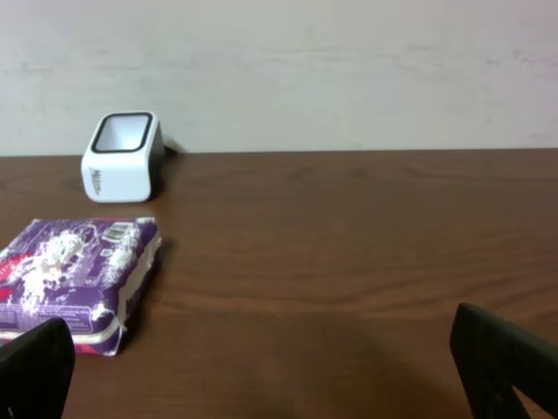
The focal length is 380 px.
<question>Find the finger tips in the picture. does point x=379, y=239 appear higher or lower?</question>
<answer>higher</answer>
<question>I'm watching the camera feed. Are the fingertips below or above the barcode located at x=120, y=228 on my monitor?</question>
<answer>below</answer>
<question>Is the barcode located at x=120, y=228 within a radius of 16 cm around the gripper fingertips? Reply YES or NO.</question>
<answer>NO</answer>
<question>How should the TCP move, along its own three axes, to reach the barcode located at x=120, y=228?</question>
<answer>left: 12.2 cm, down: 8.8 cm, forward: 23.1 cm</answer>
